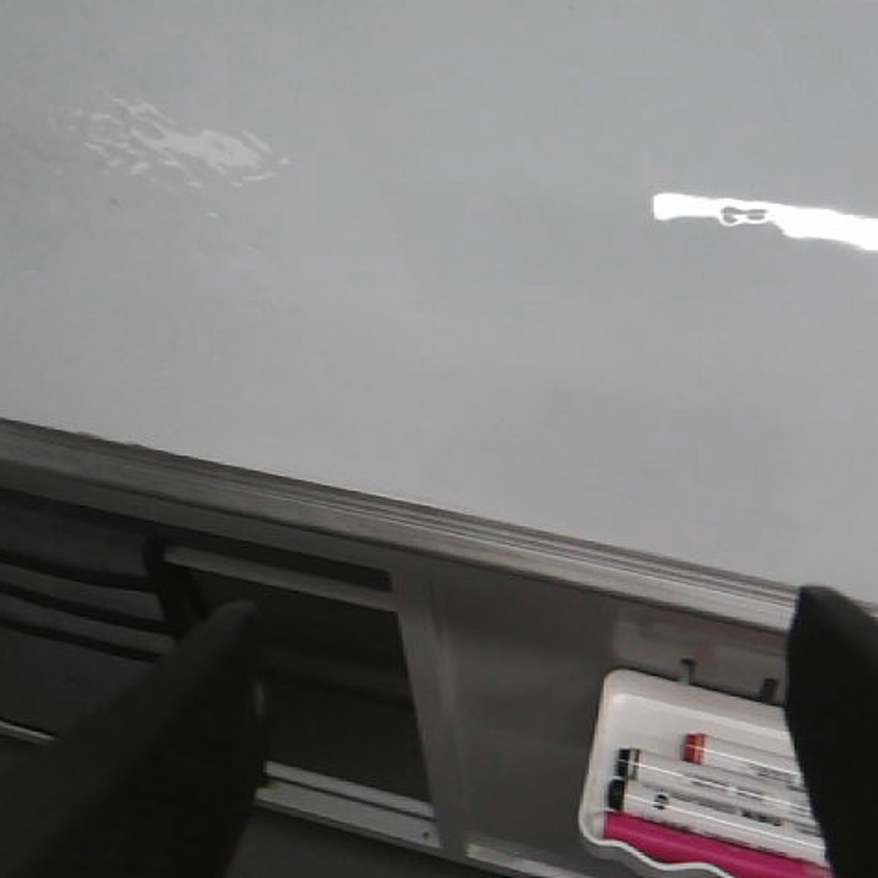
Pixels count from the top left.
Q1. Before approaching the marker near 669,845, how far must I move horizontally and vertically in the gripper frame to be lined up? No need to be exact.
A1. 0.06 m to the right and 0.25 m down

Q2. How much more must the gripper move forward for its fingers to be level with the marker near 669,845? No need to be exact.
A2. approx. 0.22 m

